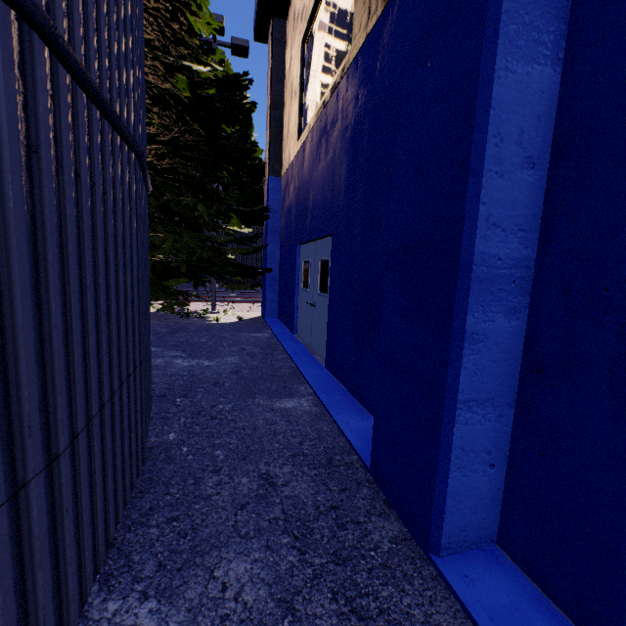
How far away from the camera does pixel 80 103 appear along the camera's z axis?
1594 mm

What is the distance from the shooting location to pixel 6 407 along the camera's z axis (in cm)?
113

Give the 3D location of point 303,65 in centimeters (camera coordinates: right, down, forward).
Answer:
(-25, -654, 826)

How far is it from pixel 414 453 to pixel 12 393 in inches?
88.7

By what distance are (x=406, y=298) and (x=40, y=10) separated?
7.67ft

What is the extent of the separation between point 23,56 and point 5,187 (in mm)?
515

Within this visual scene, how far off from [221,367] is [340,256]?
118 inches

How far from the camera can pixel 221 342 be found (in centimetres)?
773

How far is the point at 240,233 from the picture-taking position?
17922 millimetres

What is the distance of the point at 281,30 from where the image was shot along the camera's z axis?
1039 centimetres

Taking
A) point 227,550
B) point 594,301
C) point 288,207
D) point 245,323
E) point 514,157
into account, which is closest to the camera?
point 594,301

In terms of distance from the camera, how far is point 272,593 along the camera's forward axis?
5.96 feet

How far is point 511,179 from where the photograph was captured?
1.78 metres

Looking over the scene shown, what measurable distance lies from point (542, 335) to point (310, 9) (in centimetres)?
920

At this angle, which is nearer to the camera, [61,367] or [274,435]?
[61,367]

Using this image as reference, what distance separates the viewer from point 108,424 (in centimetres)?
202

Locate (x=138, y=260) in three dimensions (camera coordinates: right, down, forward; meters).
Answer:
(-1.50, -0.45, 2.68)

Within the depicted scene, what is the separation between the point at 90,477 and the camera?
176 centimetres

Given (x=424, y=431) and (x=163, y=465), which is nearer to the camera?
(x=424, y=431)

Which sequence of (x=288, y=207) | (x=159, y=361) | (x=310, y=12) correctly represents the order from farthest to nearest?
(x=288, y=207) > (x=310, y=12) > (x=159, y=361)

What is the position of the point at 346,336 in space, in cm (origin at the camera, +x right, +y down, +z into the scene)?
(53, 38, 490)

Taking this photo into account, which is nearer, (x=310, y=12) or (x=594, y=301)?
(x=594, y=301)

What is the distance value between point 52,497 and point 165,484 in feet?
4.72
